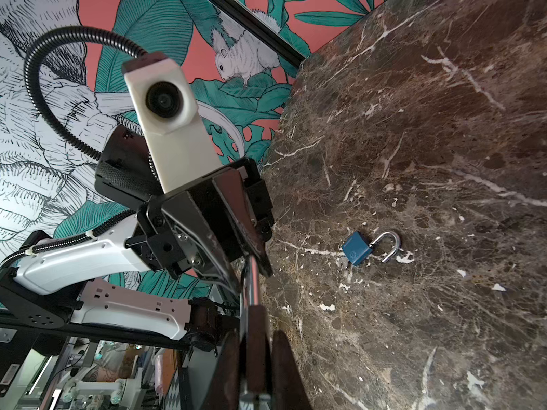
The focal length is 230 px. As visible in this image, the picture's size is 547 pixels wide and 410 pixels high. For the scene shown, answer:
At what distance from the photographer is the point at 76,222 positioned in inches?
23.81

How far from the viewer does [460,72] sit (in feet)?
1.077

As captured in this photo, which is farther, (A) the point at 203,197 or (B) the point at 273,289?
(B) the point at 273,289

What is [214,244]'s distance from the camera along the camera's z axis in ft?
0.397

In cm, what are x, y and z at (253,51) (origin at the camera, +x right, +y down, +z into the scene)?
(-7.0, -47.4, 77.2)

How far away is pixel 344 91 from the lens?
0.531 m

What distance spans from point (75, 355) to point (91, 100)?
825mm

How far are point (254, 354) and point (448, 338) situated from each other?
0.249 m

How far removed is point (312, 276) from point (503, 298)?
241mm

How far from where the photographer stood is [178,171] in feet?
0.554

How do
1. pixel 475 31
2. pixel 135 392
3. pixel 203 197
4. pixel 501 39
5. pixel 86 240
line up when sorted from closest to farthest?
1. pixel 203 197
2. pixel 86 240
3. pixel 501 39
4. pixel 475 31
5. pixel 135 392

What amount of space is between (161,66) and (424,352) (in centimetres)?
33.0

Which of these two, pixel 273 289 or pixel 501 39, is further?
pixel 273 289

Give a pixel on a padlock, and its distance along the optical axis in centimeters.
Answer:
[258, 358], 7.8 centimeters

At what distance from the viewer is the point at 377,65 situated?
46.8cm

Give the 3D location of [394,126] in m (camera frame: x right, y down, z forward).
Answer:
(0.186, -0.115, 0.385)

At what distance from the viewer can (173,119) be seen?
0.457 ft

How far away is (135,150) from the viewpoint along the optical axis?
0.212 m
